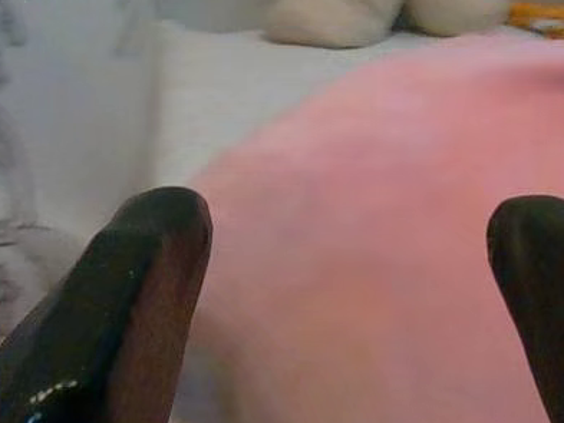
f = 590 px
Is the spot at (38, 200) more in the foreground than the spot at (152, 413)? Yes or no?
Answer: No
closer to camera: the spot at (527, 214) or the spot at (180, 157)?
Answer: The spot at (527, 214)
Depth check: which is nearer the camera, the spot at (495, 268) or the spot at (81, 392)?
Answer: The spot at (81, 392)
